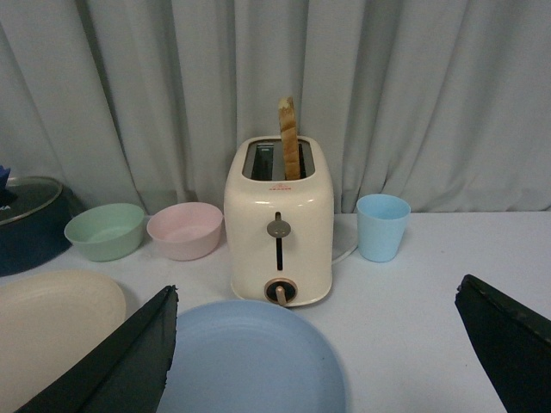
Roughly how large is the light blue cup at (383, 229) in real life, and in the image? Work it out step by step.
True size: about 10.1 cm
Opposite edges: (383, 194), (383, 261)
Apparent size = 261 - 194 = 67 px
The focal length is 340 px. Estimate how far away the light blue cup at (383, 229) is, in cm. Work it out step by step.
Depth = focal length * true size / apparent size = 340 * 10.1 / 67 = 51.3 cm
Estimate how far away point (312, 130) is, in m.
0.522
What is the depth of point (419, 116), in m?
0.503
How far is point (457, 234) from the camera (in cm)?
56.7
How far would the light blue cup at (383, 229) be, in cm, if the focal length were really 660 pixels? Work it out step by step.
Depth = focal length * true size / apparent size = 660 * 10.1 / 67 = 99.5 cm
